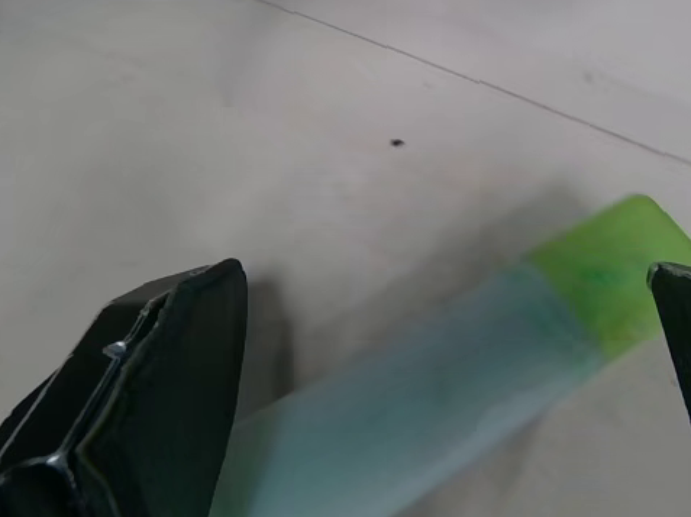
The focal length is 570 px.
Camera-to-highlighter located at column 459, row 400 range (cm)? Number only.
9.5
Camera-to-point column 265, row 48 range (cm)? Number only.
14.6
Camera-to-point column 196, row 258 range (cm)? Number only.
11.4
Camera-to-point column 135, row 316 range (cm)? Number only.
7.2
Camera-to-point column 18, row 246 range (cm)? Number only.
11.2
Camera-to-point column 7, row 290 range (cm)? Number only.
10.8
